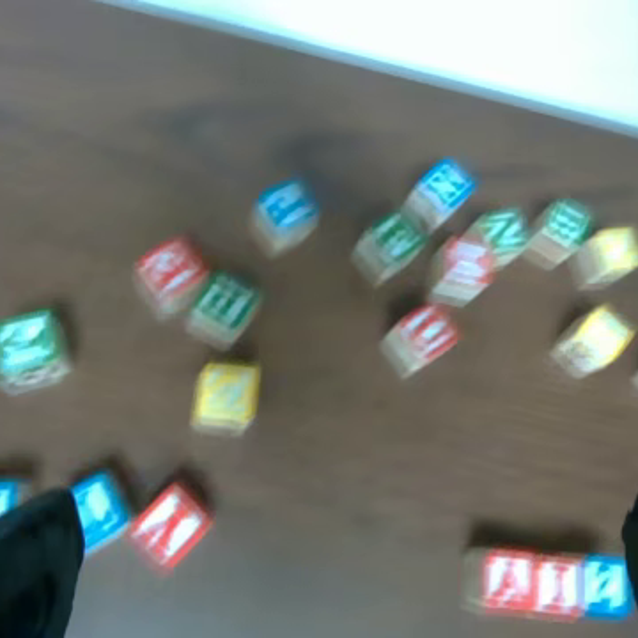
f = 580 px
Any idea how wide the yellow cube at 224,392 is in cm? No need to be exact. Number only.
3
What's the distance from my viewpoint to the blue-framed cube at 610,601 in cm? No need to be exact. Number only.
33
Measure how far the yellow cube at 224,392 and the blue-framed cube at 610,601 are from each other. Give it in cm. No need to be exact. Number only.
25
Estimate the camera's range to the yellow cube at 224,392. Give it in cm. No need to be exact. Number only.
32
